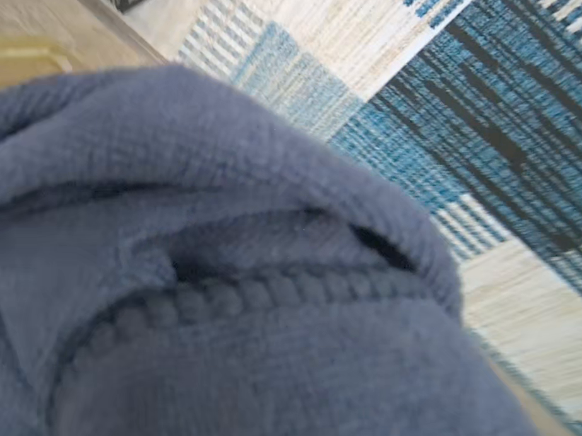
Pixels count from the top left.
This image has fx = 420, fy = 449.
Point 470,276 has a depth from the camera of 0.587 metres.
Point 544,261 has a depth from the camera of 0.557 metres.
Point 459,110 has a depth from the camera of 0.484 metres.
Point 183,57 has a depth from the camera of 0.495 metres.
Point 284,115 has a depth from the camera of 0.515 metres.
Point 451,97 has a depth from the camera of 0.479 metres.
